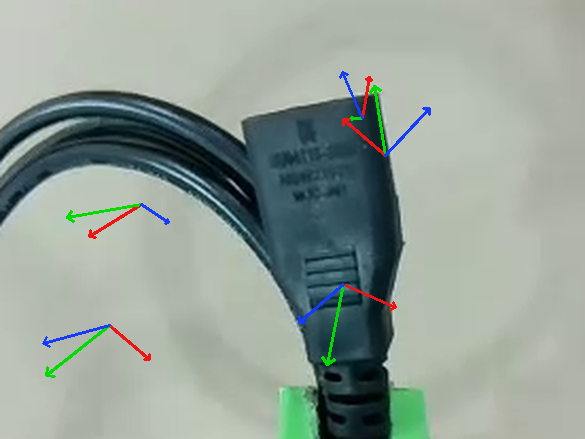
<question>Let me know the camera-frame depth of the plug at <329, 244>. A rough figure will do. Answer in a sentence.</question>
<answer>The camera is separated from the plug at <329, 244> by 0.13 meters.</answer>
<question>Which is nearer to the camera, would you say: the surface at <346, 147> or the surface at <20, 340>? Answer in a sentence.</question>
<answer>In the comparison between the surface at <346, 147> and the surface at <20, 340>, the closer to the camera is the surface at <346, 147>.</answer>
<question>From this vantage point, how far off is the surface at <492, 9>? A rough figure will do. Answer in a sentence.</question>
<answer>The picture puts the surface at <492, 9> at a depth of 0.26 meters.</answer>
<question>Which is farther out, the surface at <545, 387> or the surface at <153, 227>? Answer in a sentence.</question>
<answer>Ranking the surface at <545, 387> and the surface at <153, 227> by depth, the farther comes out as the surface at <153, 227>.</answer>
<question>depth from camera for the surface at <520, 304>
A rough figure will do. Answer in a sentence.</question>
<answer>The depth of the surface at <520, 304> is 0.26 meters.</answer>
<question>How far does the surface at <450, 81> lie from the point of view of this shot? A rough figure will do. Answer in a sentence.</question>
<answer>The camera's distance to the surface at <450, 81> comes out to 0.27 meters.</answer>
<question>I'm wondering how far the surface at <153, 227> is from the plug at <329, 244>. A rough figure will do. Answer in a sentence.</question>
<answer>The vector from the plug at <329, 244> to the surface at <153, 227> has a length of 0.19 meters.</answer>
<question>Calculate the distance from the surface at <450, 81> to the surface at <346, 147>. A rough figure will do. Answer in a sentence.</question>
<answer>Measured point to point, the surface at <450, 81> and the surface at <346, 147> are 0.16 meters apart.</answer>
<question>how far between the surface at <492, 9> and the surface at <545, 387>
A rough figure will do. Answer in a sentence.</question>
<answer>Going straight from the surface at <492, 9> to the surface at <545, 387> covers 0.14 meters.</answer>
